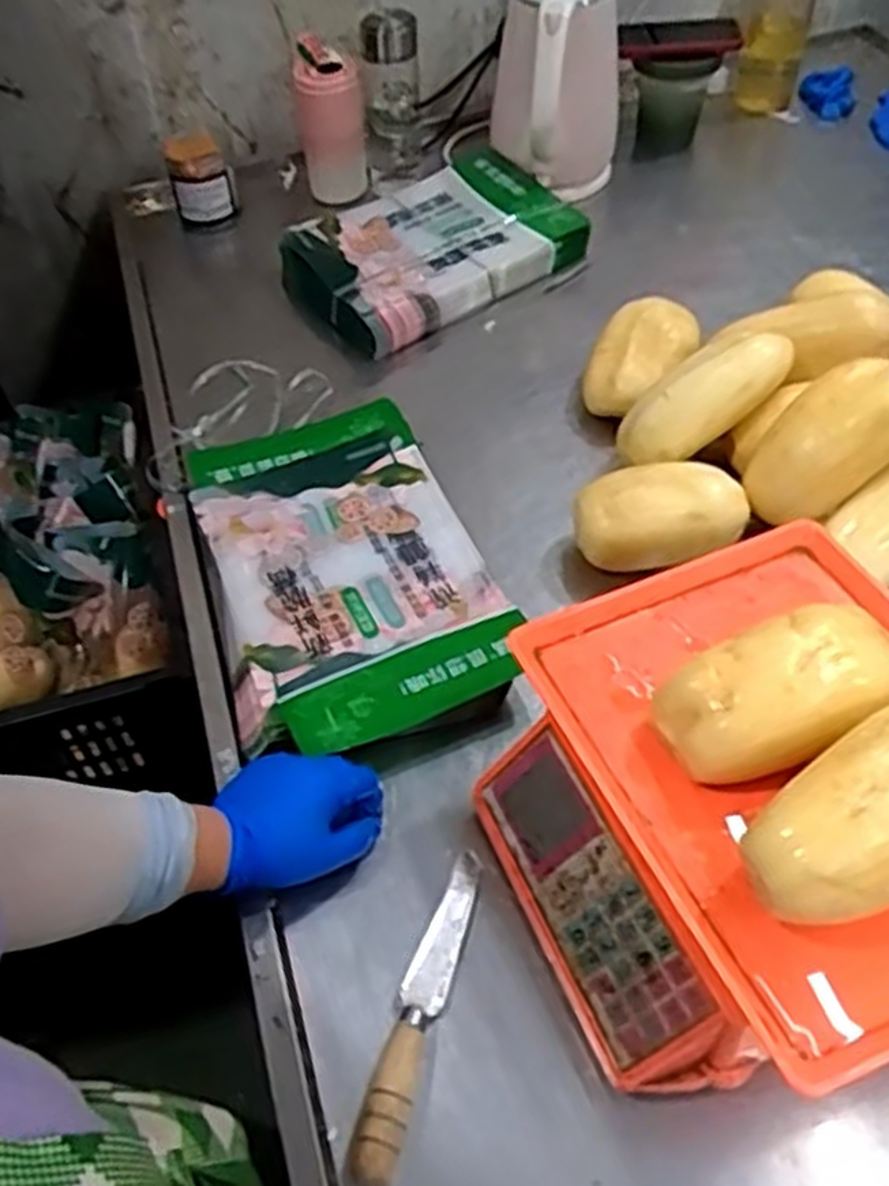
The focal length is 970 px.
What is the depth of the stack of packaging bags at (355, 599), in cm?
81.1
